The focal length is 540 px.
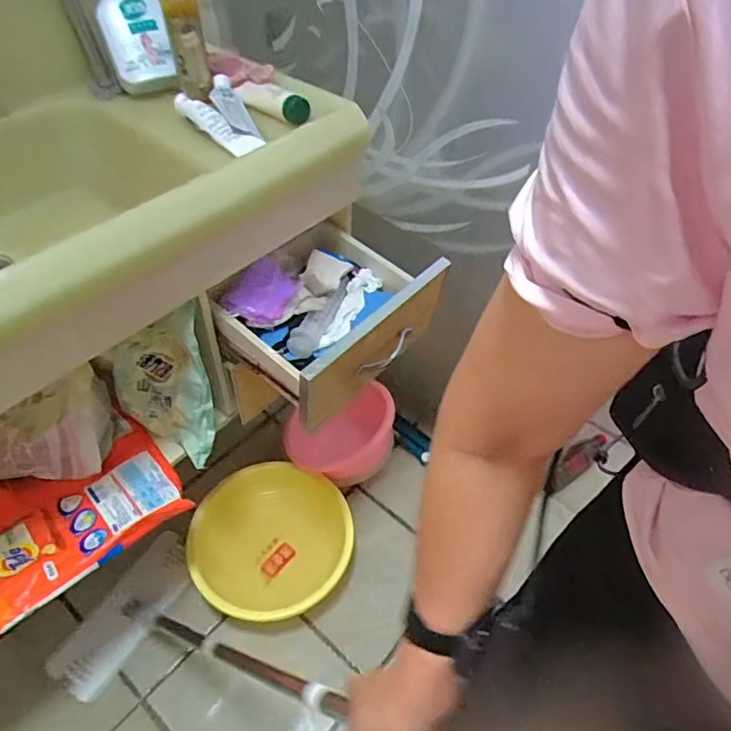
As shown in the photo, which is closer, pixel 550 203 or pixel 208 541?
pixel 550 203

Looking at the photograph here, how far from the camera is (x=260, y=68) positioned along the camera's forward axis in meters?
0.799

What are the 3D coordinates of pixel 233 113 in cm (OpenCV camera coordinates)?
(-18.5, -35.4, 76.2)

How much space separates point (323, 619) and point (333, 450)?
1.118ft

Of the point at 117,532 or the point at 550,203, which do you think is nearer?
the point at 550,203

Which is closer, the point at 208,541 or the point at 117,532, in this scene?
the point at 117,532

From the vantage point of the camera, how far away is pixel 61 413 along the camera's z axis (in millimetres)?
876

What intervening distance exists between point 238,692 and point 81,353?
28.24 inches

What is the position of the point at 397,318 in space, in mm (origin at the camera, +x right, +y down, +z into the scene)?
(48, -70, 813)

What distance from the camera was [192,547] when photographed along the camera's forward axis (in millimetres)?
1100

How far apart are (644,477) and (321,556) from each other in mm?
879

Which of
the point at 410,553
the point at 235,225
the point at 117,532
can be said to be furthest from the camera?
the point at 410,553

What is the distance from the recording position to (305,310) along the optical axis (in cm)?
82.5

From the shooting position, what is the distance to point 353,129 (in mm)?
756

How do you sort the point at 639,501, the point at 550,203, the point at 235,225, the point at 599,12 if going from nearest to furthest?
1. the point at 599,12
2. the point at 550,203
3. the point at 639,501
4. the point at 235,225

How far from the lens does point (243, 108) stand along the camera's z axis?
77.8cm

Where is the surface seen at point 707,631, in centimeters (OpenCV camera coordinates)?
(22.8, 17.7, 36.1)

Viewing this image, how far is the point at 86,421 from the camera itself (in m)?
0.858

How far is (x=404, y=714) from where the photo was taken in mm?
407

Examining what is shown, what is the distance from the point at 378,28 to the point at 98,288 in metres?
0.606

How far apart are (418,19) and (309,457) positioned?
83.5 cm

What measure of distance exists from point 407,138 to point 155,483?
710 millimetres

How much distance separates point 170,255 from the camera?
64.3 cm
